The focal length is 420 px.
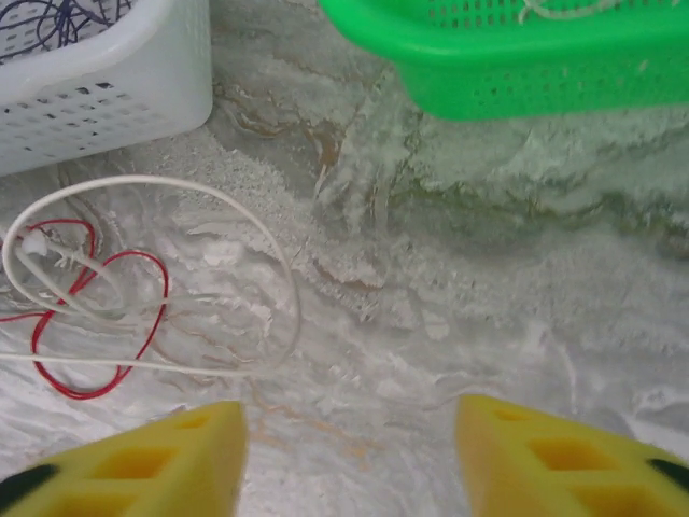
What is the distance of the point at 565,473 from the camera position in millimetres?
60

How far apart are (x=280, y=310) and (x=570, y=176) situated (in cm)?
16.6

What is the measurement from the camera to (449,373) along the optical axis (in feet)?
0.658

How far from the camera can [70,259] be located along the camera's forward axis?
0.259 meters

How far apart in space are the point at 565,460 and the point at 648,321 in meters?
0.154

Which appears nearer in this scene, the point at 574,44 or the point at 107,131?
the point at 574,44

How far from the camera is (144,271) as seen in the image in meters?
0.247

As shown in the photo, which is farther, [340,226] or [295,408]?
[340,226]

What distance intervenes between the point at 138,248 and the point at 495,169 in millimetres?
211

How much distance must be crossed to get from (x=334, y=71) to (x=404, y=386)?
189 millimetres

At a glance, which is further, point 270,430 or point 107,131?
point 107,131

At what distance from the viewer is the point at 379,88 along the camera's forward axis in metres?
0.249

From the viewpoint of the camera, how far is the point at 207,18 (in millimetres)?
264

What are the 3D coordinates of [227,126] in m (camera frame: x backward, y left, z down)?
(-0.263, 0.074, -0.083)

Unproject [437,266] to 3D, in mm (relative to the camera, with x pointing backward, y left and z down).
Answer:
(-215, -47, 4)

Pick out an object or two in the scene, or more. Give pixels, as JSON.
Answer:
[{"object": "red cable", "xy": [45, 319]}]

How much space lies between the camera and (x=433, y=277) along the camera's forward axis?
8.43 inches

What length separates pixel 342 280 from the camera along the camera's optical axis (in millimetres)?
223
